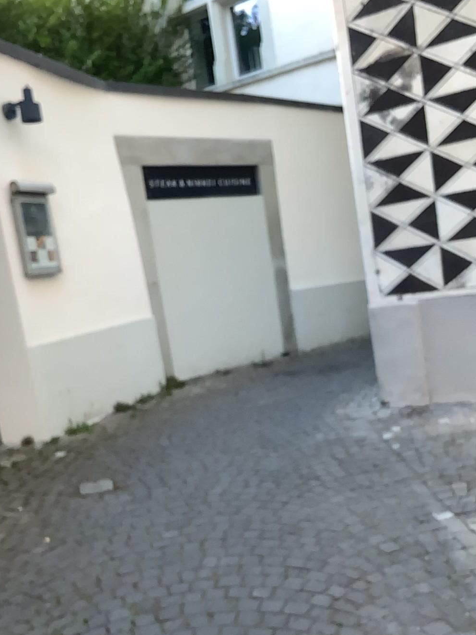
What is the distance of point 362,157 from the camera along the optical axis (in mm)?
4758

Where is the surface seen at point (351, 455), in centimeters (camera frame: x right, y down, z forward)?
(60, 73, 404)

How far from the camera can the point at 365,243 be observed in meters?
4.86

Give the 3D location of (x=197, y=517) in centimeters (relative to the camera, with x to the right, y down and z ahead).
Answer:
(-18, 89, 341)

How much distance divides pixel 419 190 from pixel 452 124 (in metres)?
0.40

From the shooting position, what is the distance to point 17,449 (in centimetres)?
483

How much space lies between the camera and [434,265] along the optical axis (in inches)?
180

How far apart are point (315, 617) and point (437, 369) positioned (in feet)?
8.22

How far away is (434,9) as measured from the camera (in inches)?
170

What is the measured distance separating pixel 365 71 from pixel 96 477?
2.79 meters

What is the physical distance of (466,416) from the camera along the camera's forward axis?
4290 mm

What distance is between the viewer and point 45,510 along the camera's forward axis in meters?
3.69

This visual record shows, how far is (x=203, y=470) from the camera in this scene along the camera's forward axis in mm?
4072

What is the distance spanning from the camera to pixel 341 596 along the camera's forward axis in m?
2.55

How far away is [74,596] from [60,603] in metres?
0.06

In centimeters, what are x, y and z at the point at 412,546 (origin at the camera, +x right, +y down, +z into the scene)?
(66, 86, 287)
